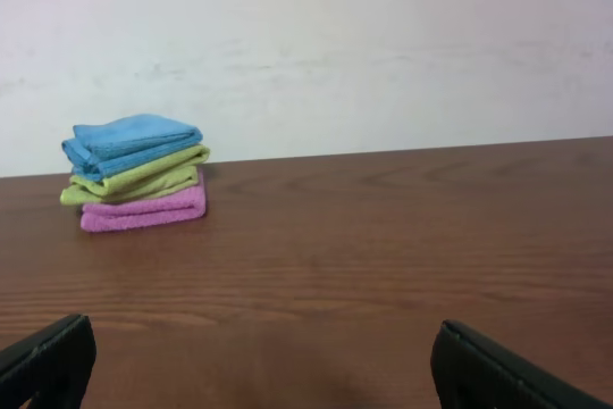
### Robot, is the cloth seen at (112, 147) under 0.53 meters from your finger tips?
yes

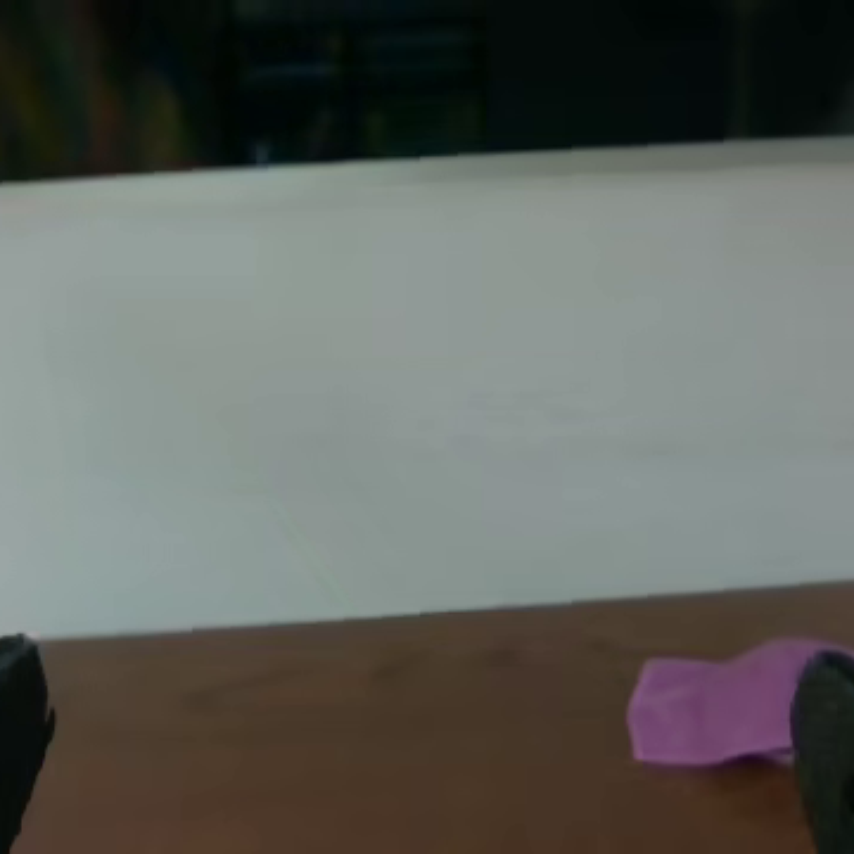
### Robot, is the cloth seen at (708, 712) under 0.19 meters from your finger tips?
no

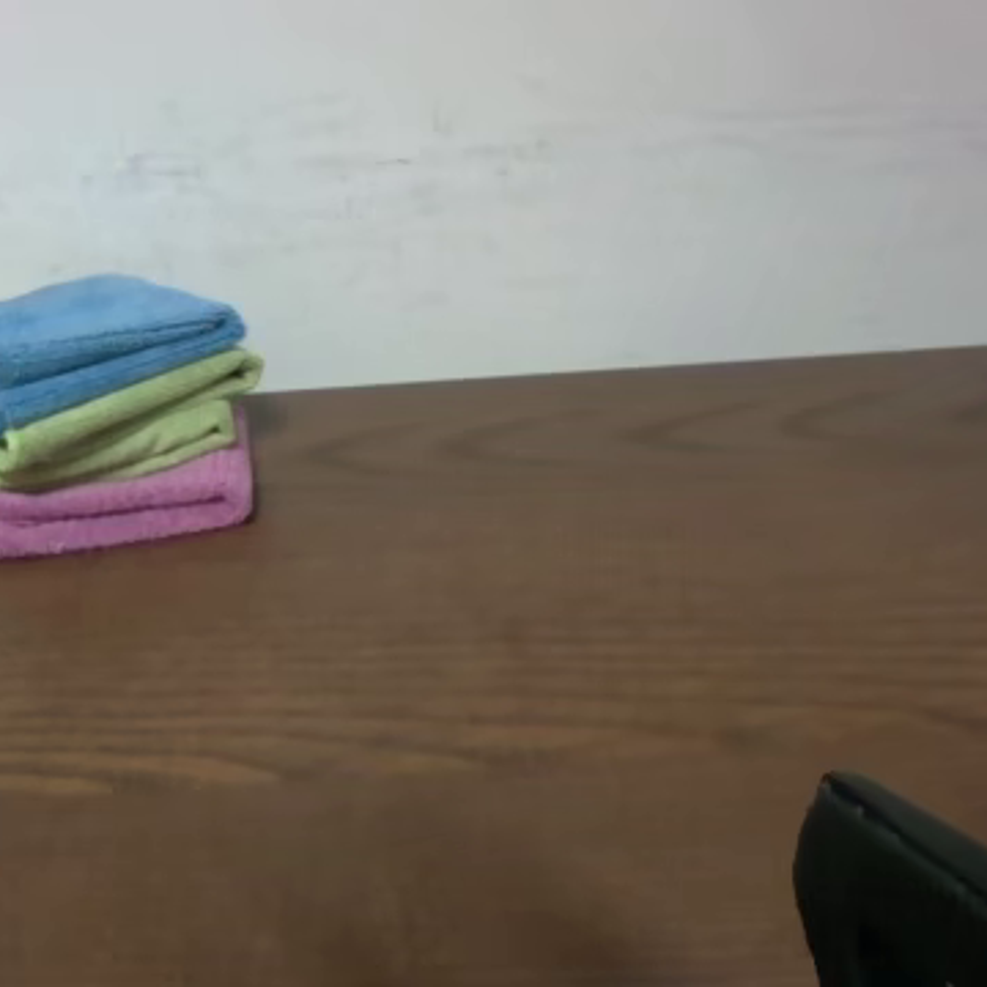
### Robot, is the green cloth seen at (160, 423) under 0.23 meters from your finger tips?
no

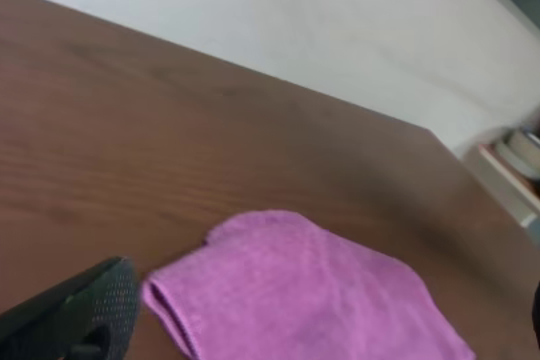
### Robot, is the cloth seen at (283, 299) under 0.5 meters from your finger tips?
yes

